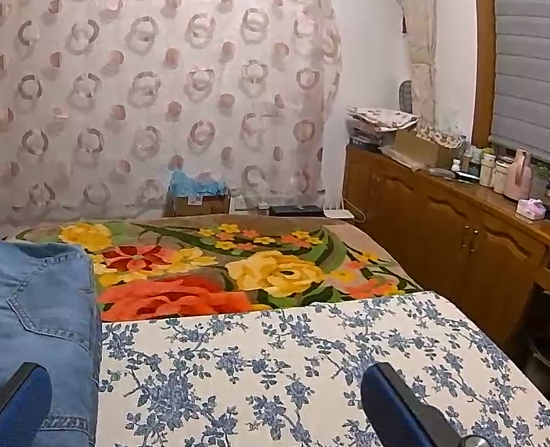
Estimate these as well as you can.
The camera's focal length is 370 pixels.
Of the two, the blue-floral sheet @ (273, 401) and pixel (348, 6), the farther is pixel (348, 6).
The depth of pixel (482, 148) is 5.9 feet.
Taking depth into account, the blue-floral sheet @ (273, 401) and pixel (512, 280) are 4.3 feet apart.
